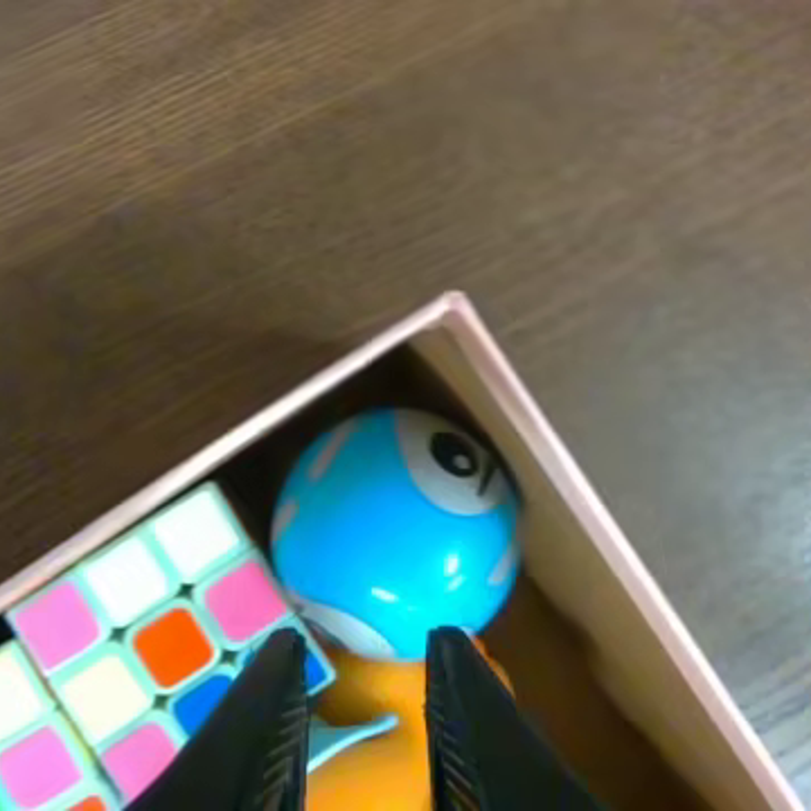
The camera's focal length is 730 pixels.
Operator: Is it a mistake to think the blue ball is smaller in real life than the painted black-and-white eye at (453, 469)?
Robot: yes
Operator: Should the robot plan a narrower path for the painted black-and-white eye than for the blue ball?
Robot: yes
